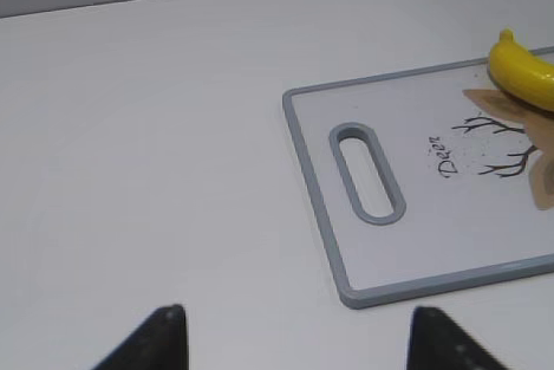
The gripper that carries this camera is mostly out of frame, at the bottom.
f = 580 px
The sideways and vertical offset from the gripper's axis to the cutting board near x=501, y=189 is 0.159 metres right and 0.078 metres down.
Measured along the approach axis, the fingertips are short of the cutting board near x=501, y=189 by 0.313 metres.
